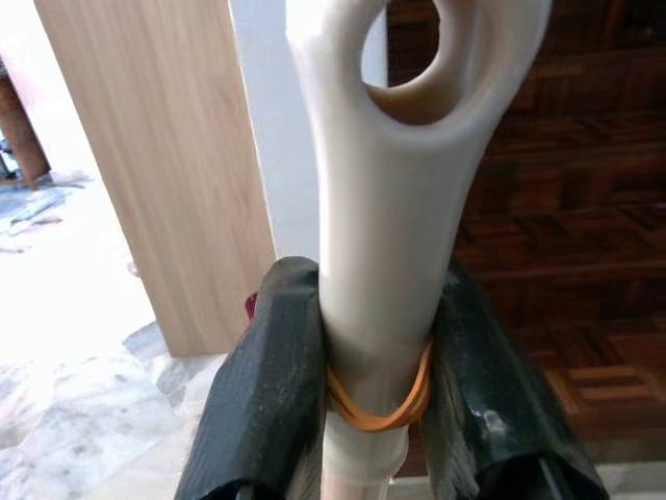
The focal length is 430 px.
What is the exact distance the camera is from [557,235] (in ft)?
3.074

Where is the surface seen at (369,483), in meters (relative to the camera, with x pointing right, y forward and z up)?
(0.008, 0.107, -0.059)

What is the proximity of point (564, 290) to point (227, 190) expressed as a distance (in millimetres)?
750

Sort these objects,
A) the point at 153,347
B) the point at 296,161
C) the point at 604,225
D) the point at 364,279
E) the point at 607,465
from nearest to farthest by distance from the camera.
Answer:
the point at 364,279 < the point at 296,161 < the point at 607,465 < the point at 604,225 < the point at 153,347

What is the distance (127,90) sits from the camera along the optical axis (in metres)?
0.864

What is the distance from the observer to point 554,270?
84.8 cm

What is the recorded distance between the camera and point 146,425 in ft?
3.417

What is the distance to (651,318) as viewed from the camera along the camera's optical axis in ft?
2.946

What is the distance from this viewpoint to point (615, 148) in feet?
3.190

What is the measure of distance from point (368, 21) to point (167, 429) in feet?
3.762

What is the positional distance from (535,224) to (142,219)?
921 millimetres

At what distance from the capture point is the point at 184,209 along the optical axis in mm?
995

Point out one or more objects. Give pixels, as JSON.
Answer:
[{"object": "broom", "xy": [401, 240]}]

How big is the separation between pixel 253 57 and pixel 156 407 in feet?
3.209

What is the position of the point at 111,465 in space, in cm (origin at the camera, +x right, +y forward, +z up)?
(-51.1, 95.8, -49.1)

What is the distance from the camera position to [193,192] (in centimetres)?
97.2

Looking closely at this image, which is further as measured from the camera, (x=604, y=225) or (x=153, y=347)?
(x=153, y=347)

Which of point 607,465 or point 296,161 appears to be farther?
point 607,465
